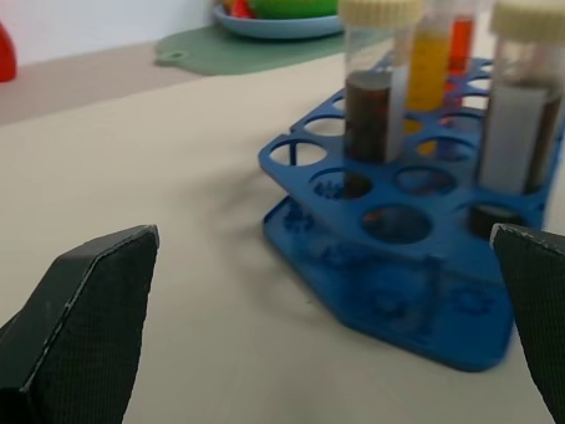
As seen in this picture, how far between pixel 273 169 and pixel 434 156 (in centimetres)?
7.8

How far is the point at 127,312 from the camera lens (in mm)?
85

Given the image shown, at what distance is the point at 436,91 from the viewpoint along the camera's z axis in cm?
27.2

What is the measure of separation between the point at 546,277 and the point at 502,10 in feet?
0.47

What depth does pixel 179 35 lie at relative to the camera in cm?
63.1

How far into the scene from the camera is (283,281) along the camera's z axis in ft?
0.74

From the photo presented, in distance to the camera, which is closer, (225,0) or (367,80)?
(367,80)

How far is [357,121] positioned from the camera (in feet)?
0.72

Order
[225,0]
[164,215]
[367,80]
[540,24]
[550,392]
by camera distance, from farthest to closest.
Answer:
[225,0] > [164,215] > [367,80] > [540,24] > [550,392]

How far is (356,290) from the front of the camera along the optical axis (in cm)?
21.1

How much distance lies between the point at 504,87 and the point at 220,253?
0.15 metres

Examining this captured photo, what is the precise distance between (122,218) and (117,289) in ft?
0.66

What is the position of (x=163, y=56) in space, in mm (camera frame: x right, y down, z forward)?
(-134, -176, 551)

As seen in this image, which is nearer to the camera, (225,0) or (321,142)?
(321,142)

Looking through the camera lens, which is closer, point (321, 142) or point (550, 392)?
point (550, 392)

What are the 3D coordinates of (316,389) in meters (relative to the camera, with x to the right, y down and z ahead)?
(0.012, 0.063, 0.175)

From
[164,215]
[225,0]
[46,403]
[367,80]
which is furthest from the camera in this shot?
[225,0]

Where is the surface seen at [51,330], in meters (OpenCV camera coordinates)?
(-0.029, 0.015, 0.063)

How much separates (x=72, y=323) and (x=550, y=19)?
184 mm

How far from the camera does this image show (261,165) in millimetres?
227

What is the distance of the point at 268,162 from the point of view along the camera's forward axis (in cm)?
22.9

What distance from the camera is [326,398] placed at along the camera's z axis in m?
0.17
